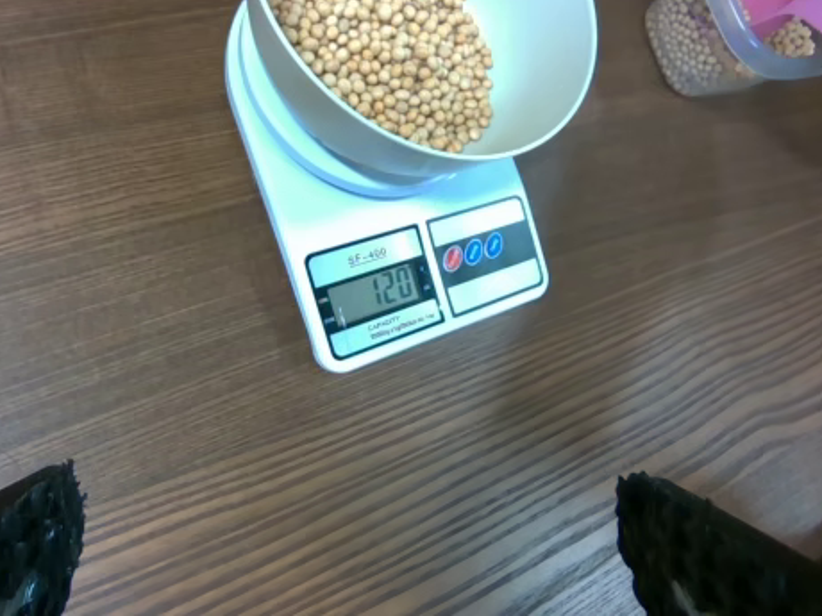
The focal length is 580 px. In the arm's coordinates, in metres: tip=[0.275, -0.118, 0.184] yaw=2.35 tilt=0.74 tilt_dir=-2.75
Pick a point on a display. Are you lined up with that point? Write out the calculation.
Display: pixel (385, 291)
Where the gripper would land, going straight down: (227, 448)
Offset right in the picture ≈ 0.073 m
Offset up in the picture ≈ 0.080 m
Picture right, in the arm's axes = (cos(yaw), sin(yaw)) = (cos(2.35), sin(2.35)) = (-0.703, 0.711)
Picture up, in the arm's axes = (-sin(yaw), cos(yaw)) = (-0.711, -0.703)
Move = offset right × picture right + offset up × picture up = 0.073 × (-0.703, 0.711) + 0.080 × (-0.711, -0.703) = (-0.108, -0.004) m
New position = tip + move = (0.275, -0.118) + (-0.108, -0.004) = (0.167, -0.122) m
Length of the move = √((-0.108)² + (-0.004)²) = 0.108 m
Lined up (within 0.02 m)? 0.108 ≥ 0.02, so no
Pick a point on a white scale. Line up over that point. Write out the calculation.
White scale: pixel (411, 265)
Where the gripper would land, going straight down: (227, 448)
Offset right in the picture ≈ 0.088 m
Offset up in the picture ≈ 0.095 m
Picture right, in the arm's axes = (cos(yaw), sin(yaw)) = (cos(2.35), sin(2.35)) = (-0.703, 0.711)
Picture up, in the arm's axes = (-sin(yaw), cos(yaw)) = (-0.711, -0.703)
Move = offset right × picture right + offset up × picture up = 0.088 × (-0.703, 0.711) + 0.095 × (-0.711, -0.703) = (-0.129, -0.004) m
New position = tip + move = (0.275, -0.118) + (-0.129, -0.004) = (0.146, -0.122) m
Length of the move = √((-0.129)² + (-0.004)²) = 0.129 m
Lined up before moving (within 0.02 m)? 0.129 ≥ 0.02, so no
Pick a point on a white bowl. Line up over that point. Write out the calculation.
White bowl: pixel (531, 8)
Where the gripper would land, going straight down: (227, 448)
Offset right in the picture ≈ 0.133 m
Offset up in the picture ≈ 0.224 m
Picture right, in the arm's axes = (cos(yaw), sin(yaw)) = (cos(2.35), sin(2.35)) = (-0.703, 0.711)
Picture up, in the arm's axes = (-sin(yaw), cos(yaw)) = (-0.711, -0.703)
Move = offset right × picture right + offset up × picture up = 0.133 × (-0.703, 0.711) + 0.224 × (-0.711, -0.703) = (-0.253, -0.063) m
New position = tip + move = (0.275, -0.118) + (-0.253, -0.063) = (0.022, -0.181) m
Length of the move = √((-0.253)² + (-0.063)²) = 0.261 m
Lined up before moving (within 0.02 m)? 0.261 ≥ 0.02, so no
